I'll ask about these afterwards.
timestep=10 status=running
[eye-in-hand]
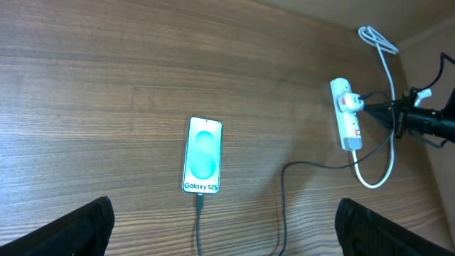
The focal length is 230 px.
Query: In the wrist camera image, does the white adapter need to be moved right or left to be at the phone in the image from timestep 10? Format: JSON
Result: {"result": "left"}
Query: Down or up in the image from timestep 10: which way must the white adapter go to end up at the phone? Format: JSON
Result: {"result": "down"}
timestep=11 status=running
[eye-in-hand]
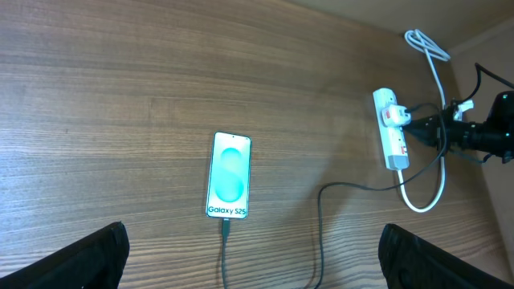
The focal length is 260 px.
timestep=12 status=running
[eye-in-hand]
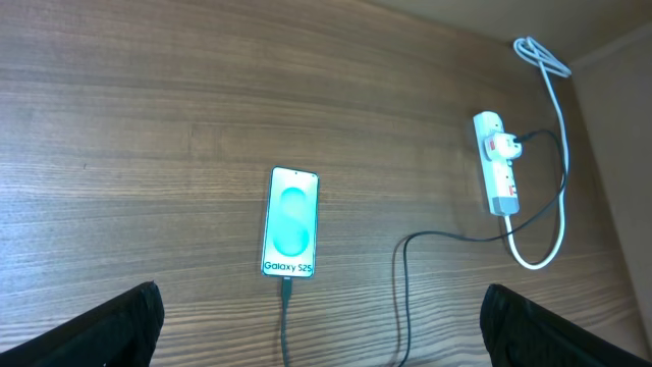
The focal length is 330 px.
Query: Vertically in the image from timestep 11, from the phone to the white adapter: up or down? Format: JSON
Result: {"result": "up"}
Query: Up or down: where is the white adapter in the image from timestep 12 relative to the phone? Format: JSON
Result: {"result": "up"}
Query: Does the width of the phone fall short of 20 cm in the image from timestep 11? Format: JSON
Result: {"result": true}
